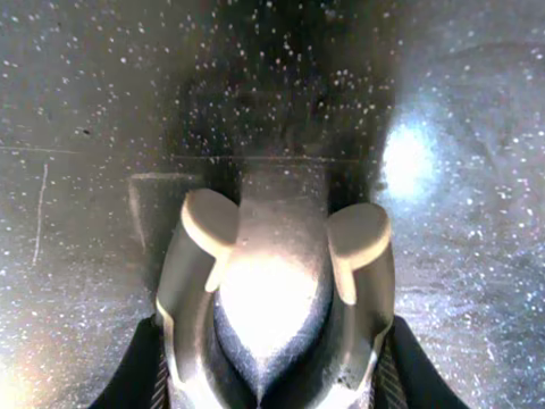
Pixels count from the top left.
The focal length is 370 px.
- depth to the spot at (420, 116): 0.069 m.
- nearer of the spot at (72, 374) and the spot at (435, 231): The spot at (435, 231).
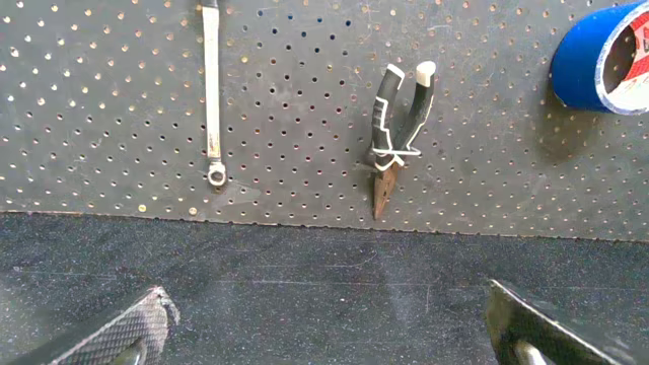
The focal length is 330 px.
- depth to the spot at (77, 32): 0.282 m.
